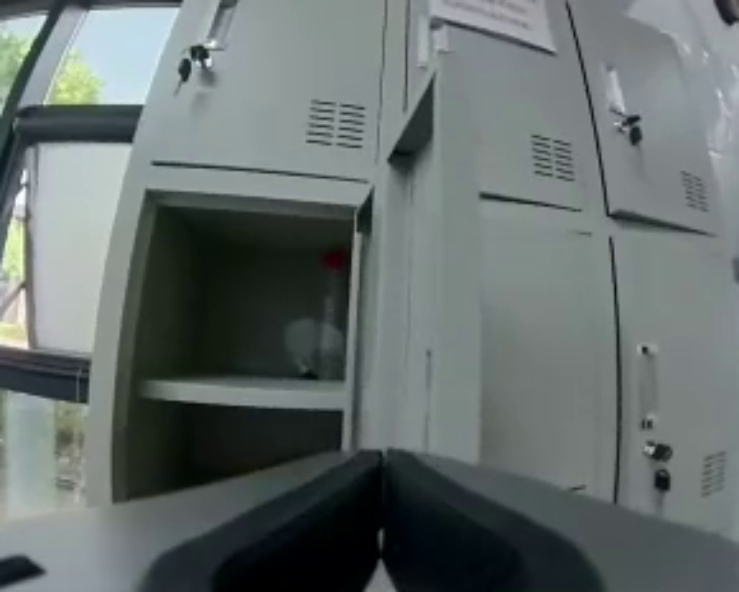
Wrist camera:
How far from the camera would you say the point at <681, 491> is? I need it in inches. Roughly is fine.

17 inches

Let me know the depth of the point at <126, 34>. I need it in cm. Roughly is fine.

120 centimeters

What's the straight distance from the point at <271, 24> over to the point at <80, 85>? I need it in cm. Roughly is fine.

129 centimeters

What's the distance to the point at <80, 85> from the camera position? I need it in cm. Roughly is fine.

115 centimeters

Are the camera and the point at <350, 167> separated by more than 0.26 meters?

yes

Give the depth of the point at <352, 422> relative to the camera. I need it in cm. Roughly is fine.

38 centimeters

